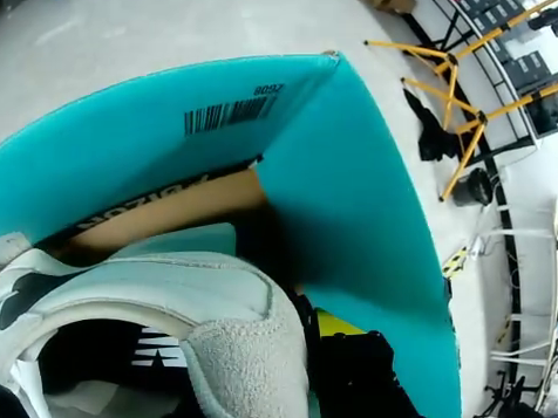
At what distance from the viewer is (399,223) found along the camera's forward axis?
0.312 feet

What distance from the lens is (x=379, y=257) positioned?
0.113 metres

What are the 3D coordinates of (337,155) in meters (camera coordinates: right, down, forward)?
(0.027, -0.026, 0.115)

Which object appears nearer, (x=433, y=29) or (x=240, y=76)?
(x=240, y=76)

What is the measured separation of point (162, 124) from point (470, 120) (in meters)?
2.677

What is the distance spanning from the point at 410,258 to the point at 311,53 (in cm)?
157.3

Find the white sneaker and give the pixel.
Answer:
[156,296]

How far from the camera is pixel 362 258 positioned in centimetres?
12.5

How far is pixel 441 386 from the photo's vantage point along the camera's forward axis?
0.303 ft

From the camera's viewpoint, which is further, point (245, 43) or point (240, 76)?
point (245, 43)

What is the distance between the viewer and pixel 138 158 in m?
0.108

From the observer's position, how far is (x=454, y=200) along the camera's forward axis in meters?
1.493

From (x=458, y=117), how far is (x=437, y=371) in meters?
2.459

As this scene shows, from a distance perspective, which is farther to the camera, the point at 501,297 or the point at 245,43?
the point at 501,297

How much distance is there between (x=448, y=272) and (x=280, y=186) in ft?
5.590

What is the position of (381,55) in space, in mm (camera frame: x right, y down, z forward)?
(763, -1208, 1541)

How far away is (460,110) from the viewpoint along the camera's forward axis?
5.852 feet

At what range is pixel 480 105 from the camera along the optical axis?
1.642 metres
